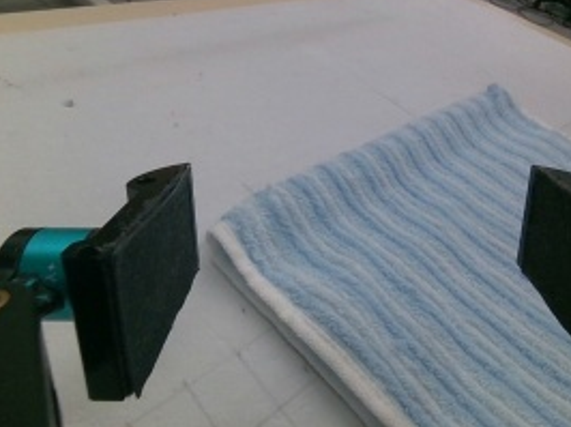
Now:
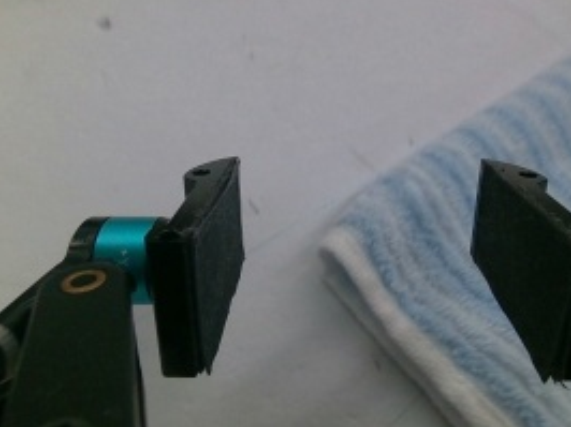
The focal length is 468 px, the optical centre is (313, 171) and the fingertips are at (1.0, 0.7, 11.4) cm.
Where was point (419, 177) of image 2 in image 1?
[279, 191]
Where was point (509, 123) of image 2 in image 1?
[351, 161]
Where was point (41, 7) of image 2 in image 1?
[22, 93]
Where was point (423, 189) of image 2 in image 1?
[282, 199]
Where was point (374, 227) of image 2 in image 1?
[243, 220]
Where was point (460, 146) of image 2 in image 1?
[311, 174]
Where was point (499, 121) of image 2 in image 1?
[344, 160]
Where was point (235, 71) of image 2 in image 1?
[163, 134]
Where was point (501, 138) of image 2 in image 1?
[343, 170]
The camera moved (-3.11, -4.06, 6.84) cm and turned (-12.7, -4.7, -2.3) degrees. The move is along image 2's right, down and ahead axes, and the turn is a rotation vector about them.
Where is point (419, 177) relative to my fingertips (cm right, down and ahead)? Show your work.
Same point in image 1: (279, 191)
Lens distortion: small
With the camera's turn undone = (279, 191) rotated by (12.7, 4.7, 2.3) degrees = (319, 86)
Parallax in x = 319 − 419 = -100 px
Pixels from centre = 319 − 313 = 6 px
Depth = (focal length × move right − pixels from centre × move ahead) ÷ parallax = (468 × (-3.11) − 6 × 6.84) ÷ (-100) = (-1455.48 − 41.04) ÷ (-100) = -1496.52 ÷ (-100) = 15.0 cm
Right of the camera = (x − centre x) × depth ÷ focal length = (419 − 313) × 15.0 ÷ 468 = 3.4 cm
Down from the camera = (y − centre y) × depth ÷ focal length = (177 − 171) × 15.0 ÷ 468 = 0.2 cm
Offset = (right, down, depth) − fingertips = (3.4, 0.2, 15.0) − (1.0, 0.7, 11.4) = (2.4, -0.5, 3.6) cm
Between the fingers? no
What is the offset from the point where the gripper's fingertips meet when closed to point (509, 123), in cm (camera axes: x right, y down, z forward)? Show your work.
Same point in image 1: (351, 161)
Lens distortion: small
With the camera's turn undone = (351, 161) rotated by (12.7, 4.7, 2.3) degrees = (394, 57)
Parallax in x = 394 − 509 = -115 px
Pixels from centre = 394 − 313 = 81 px
Depth = (focal length × move right − pixels from centre × move ahead) ÷ parallax = (468 × (-3.11) − 81 × 6.84) ÷ (-115) = (-1455.48 − 554.04) ÷ (-115) = -2009.52 ÷ (-115) = 17.5 cm
Right of the camera = (x − centre x) × depth ÷ focal length = (509 − 313) × 17.5 ÷ 468 = 7.3 cm
Down from the camera = (y − centre y) × depth ÷ focal length = (123 − 171) × 17.5 ÷ 468 = -1.8 cm
Offset = (right, down, depth) − fingertips = (7.3, -1.8, 17.5) − (1.0, 0.7, 11.4) = (6.3, -2.5, 6.1) cm
Between the fingers? no
